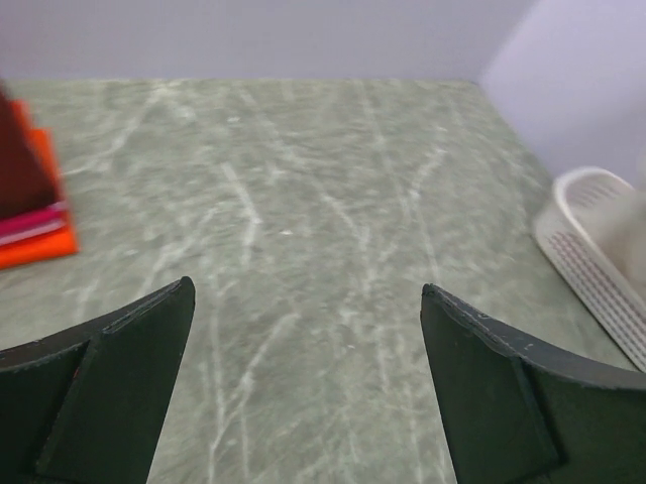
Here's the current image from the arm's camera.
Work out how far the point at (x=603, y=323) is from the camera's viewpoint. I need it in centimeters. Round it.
approx. 59 centimeters
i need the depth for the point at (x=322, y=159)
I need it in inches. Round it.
approx. 23 inches
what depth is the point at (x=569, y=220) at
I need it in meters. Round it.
approx. 0.57 meters
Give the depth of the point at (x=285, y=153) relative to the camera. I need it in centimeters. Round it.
approx. 57 centimeters
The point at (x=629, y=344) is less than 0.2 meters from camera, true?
no
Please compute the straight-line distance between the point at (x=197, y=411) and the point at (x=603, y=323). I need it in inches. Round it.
approx. 23 inches
